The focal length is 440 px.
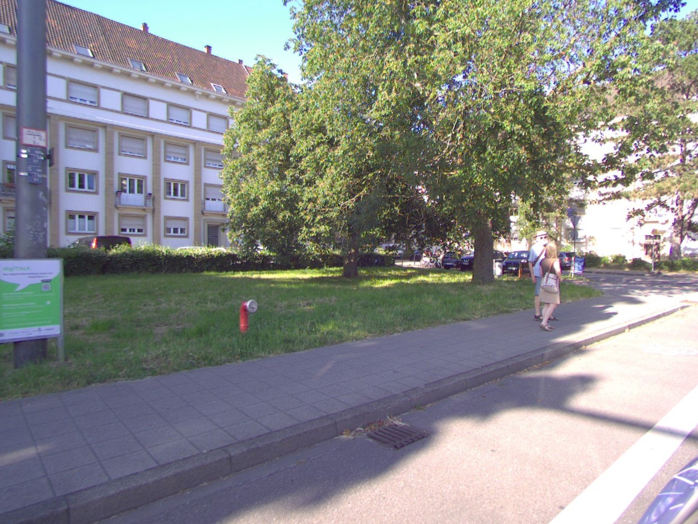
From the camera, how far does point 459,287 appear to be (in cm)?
1454

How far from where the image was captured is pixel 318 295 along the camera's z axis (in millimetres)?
11452

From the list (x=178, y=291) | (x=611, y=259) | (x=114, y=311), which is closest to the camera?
(x=114, y=311)

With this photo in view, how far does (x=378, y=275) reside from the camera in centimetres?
2110

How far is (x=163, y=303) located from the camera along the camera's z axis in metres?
10.1

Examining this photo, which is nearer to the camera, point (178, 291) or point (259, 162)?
point (178, 291)

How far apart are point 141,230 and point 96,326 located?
31.9m

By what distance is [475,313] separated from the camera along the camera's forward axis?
934 cm

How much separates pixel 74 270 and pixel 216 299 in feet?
36.5

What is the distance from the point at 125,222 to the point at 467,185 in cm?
3068

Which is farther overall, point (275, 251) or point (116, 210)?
point (116, 210)

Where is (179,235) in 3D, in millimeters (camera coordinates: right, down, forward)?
(-14852, -2266, 38165)

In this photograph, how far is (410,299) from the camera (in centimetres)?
1050

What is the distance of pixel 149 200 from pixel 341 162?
28.3 m

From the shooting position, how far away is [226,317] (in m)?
8.06

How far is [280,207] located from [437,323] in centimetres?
937

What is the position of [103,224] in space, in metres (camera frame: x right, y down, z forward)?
(-19.19, -2.79, 33.83)

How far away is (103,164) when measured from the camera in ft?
111

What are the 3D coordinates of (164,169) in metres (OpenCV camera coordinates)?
(-15.75, -7.54, 37.19)

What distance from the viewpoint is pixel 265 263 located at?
25.2m

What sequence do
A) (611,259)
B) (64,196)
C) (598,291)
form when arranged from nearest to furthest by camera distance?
(598,291) < (64,196) < (611,259)

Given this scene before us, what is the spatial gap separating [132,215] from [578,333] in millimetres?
35515

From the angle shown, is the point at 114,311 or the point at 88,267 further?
the point at 88,267
